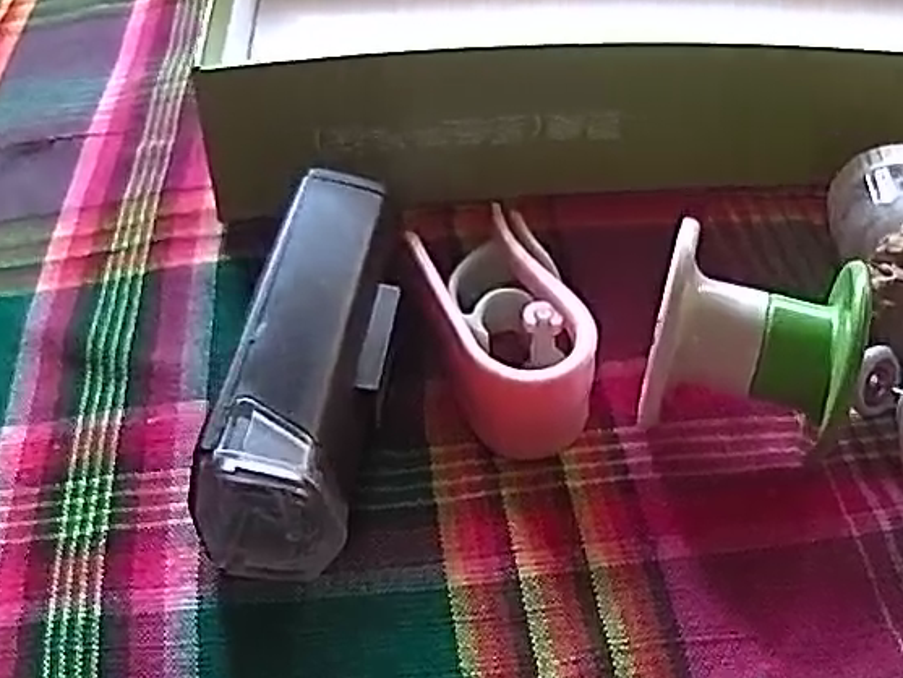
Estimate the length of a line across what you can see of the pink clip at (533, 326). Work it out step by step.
True span ≈ 2.4 cm
Endpoints: (444, 357), (585, 309)
Apparent span = √((585 - 444)² + (357 - 309)²) = 149 px
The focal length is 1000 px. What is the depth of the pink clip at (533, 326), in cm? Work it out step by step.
Distance = focal length × true span / apparent span = 1000 × 2.4 / 149 = 16.1 cm
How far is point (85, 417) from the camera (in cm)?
16.1
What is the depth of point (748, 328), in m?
0.146
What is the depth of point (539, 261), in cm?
16.6
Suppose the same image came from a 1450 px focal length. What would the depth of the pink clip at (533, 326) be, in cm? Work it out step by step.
Distance = focal length × true span / apparent span = 1450 × 2.4 / 149 = 23.4 cm
